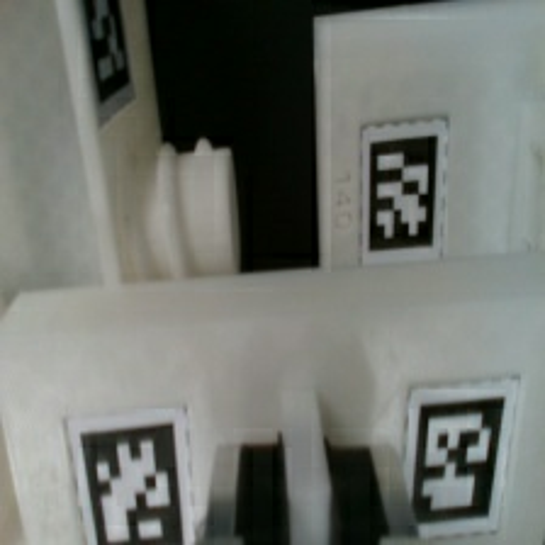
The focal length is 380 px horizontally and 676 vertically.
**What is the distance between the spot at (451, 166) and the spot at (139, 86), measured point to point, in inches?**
about 3.7 inches

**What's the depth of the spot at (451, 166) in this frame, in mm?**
about 119 millimeters

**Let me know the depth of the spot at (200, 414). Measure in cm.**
about 7.5 centimeters

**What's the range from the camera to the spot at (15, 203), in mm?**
about 132 millimeters

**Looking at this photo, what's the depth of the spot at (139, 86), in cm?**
about 11.1 centimeters

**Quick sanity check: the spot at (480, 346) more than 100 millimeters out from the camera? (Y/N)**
N

